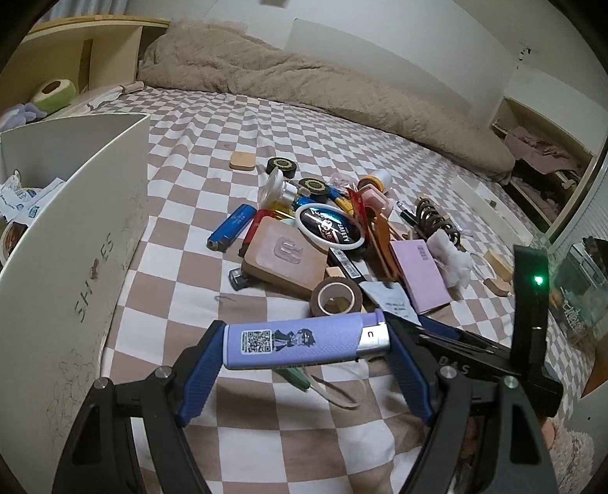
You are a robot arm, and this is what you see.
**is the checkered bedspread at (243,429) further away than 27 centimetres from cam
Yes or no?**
No.

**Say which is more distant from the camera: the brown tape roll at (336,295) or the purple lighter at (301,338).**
brown tape roll

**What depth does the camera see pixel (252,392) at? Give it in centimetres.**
13.6

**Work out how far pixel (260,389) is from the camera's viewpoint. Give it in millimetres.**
139

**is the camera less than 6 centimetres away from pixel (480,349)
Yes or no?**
No.

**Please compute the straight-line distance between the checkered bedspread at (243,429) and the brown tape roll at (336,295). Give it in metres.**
0.123

